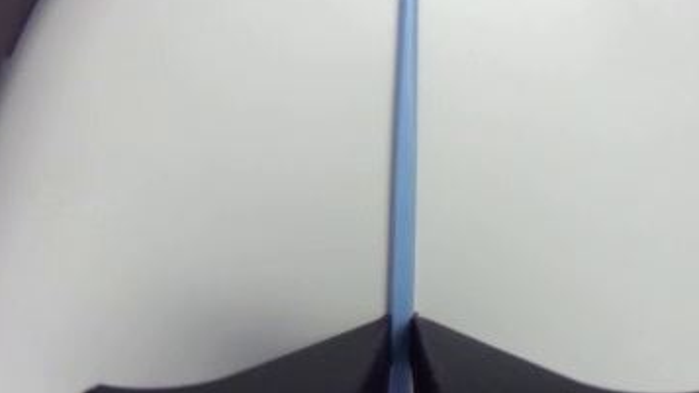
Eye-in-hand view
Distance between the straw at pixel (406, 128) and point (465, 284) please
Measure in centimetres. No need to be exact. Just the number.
4
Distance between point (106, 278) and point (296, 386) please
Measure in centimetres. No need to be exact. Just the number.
9
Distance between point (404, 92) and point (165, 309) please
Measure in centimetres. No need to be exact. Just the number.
9
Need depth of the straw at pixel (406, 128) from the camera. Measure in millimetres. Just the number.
103
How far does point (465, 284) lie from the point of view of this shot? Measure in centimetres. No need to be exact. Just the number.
11
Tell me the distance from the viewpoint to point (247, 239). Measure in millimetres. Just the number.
113
